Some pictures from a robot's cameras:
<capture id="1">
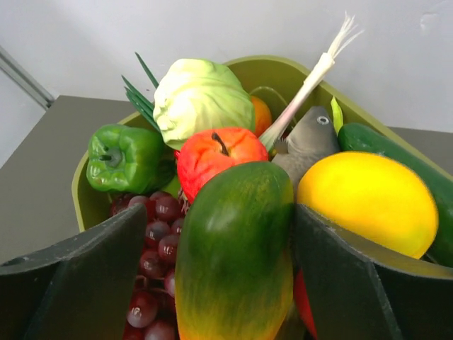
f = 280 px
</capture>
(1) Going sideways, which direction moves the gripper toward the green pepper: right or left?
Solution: left
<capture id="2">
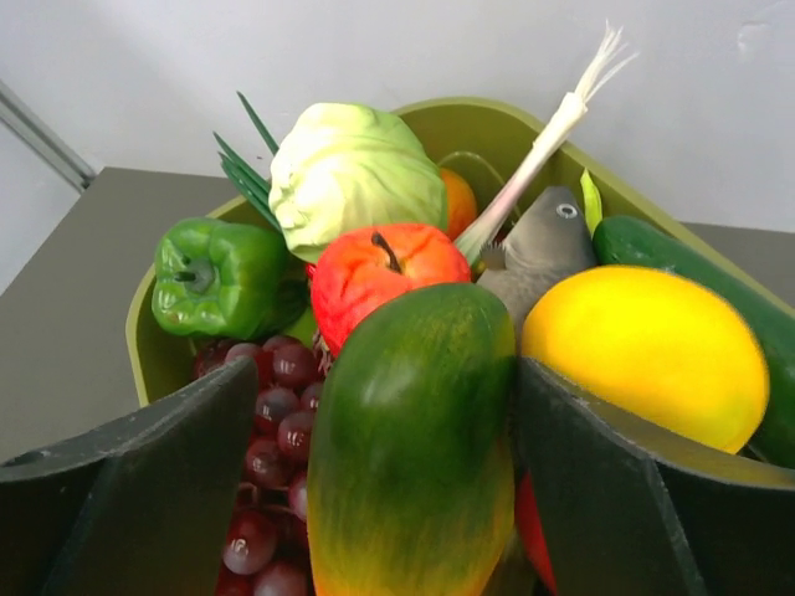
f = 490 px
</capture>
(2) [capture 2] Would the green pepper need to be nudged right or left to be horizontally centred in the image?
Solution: right
